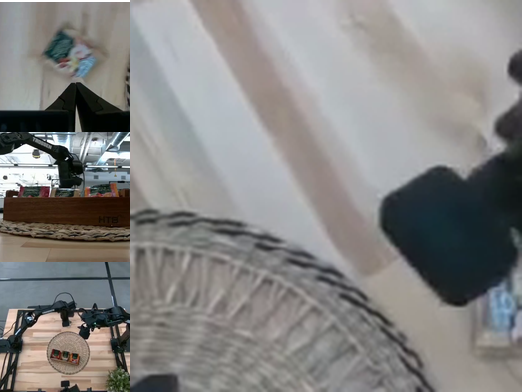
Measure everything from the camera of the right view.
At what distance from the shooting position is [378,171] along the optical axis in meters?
0.560

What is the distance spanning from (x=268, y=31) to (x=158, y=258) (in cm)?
19.6

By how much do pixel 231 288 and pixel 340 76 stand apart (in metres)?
0.181

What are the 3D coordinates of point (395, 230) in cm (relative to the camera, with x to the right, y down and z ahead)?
(3.2, 1.7, 37.7)

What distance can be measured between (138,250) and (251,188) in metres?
0.086

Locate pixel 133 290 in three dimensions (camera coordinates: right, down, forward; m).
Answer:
(-0.124, 0.061, 0.509)

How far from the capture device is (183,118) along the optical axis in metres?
0.572

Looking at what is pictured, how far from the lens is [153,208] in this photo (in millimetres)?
539

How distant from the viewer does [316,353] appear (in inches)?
19.51

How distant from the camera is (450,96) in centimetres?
59.0

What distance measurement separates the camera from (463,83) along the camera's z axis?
0.595 meters

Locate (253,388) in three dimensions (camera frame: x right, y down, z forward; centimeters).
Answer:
(-4.5, 11.8, 48.4)

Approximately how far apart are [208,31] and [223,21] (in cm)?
1.4

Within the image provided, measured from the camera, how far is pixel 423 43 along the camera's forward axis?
609 mm

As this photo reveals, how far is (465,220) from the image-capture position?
1.219 feet

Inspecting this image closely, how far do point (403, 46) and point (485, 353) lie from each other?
0.774 ft

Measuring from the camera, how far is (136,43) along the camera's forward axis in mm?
599

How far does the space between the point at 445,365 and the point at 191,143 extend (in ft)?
0.751
